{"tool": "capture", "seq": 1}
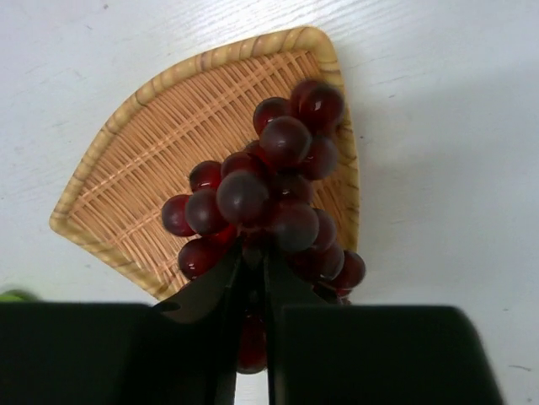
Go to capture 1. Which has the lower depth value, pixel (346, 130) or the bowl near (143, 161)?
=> That's pixel (346, 130).
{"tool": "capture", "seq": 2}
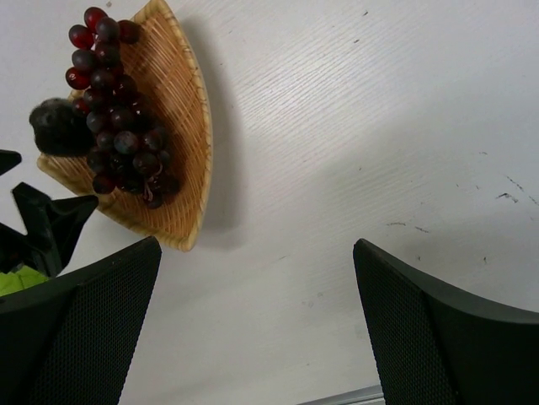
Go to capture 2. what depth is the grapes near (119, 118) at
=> The depth is 287 mm.
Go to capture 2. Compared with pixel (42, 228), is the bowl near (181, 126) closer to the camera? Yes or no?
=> no
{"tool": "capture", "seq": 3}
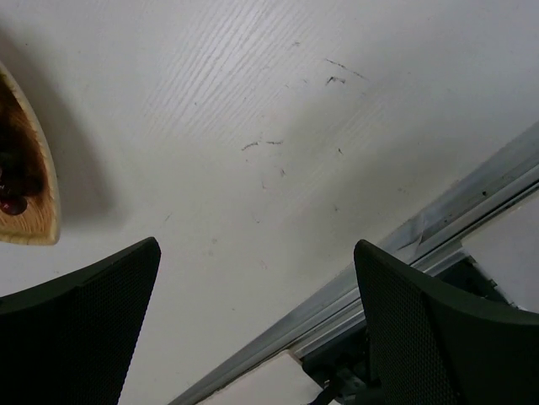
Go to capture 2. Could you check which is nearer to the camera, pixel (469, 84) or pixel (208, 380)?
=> Pixel (469, 84).
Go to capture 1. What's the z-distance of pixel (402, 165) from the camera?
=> Estimated at 210 mm.
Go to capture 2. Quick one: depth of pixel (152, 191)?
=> Looks like 305 mm.
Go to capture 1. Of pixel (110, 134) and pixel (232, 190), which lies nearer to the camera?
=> It's pixel (232, 190).
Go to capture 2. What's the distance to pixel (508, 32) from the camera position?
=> About 240 mm.
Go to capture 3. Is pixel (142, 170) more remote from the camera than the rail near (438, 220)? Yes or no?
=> yes
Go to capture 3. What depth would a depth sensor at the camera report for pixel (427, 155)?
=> Depth: 254 mm.
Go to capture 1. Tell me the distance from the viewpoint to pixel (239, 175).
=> It's about 128 mm away.
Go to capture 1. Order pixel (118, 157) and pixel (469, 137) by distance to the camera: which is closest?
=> The closer one is pixel (469, 137).
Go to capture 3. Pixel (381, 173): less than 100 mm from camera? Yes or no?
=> no
